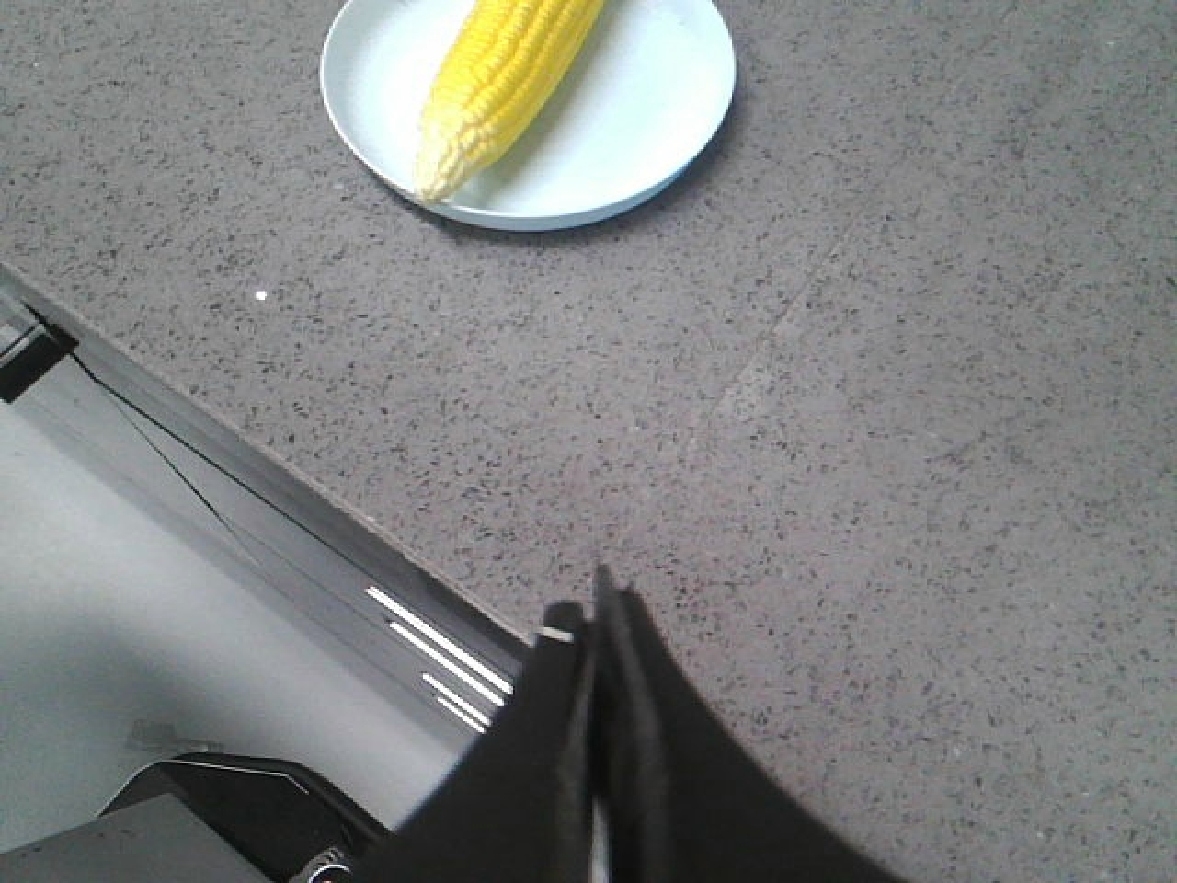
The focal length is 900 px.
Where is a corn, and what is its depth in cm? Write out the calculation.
Position in the image: (506, 76)
Opposite edges: (442, 59), (537, 115)
Apparent span = sqrt((537 - 442)**2 + (115 - 59)**2) = 110 px
True span ~ 4.4 cm
Distance from the camera = focal length * true span / apparent span = 900 * 4.4 / 110 = 36.0 cm
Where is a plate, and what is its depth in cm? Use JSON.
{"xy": [651, 111], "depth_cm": 41.9}
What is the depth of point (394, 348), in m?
0.357
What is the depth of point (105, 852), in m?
0.778
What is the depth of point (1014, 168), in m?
0.409
